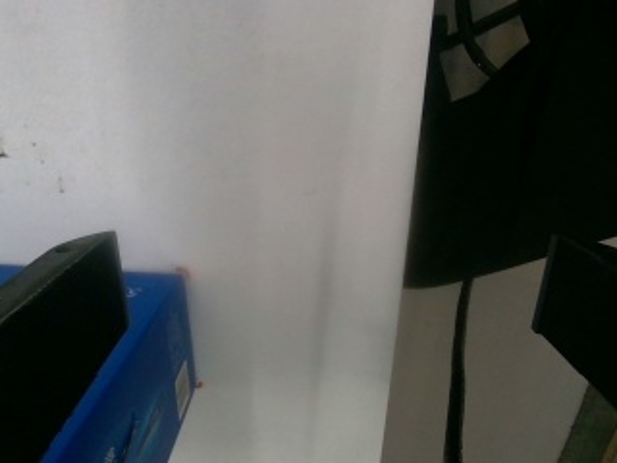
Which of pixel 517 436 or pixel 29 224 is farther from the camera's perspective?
pixel 517 436

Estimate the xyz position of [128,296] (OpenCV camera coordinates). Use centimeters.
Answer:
(-10.9, 3.9, 24.8)

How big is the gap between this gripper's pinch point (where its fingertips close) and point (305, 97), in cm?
14.9

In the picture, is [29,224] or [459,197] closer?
[29,224]

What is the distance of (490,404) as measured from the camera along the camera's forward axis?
1125 millimetres

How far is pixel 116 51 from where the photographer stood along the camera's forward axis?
0.753 ft

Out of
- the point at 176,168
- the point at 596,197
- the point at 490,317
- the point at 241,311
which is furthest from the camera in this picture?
the point at 490,317

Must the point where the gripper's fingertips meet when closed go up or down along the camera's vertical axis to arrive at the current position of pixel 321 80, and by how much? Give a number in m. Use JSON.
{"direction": "up", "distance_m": 0.092}

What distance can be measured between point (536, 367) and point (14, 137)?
3.898 ft

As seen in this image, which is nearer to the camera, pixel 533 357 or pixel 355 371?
pixel 355 371

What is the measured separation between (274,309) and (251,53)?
0.163 m

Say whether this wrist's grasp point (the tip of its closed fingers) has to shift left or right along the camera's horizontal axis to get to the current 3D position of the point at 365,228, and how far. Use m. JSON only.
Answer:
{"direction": "right", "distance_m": 0.031}

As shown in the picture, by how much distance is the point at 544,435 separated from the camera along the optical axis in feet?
3.776

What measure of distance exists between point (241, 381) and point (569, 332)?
261 mm

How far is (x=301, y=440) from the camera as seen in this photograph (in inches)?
13.00

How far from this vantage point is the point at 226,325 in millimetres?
293

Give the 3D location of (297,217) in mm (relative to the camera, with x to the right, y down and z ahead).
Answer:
(-7, -9, 263)

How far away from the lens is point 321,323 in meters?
0.290

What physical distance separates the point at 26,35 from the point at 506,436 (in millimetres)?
1344

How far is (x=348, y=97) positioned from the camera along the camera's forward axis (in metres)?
0.237

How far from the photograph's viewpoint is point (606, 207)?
41.2 cm

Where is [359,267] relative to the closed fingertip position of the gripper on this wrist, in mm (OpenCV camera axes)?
(29, 16, 160)

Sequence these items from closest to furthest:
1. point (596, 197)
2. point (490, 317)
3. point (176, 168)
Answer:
point (176, 168)
point (596, 197)
point (490, 317)

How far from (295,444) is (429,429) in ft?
3.109

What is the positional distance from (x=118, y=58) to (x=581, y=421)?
1.356m

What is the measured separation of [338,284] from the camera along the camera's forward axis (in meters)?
0.279

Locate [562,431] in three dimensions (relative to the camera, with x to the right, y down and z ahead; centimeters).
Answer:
(67.6, 53.3, 114.5)
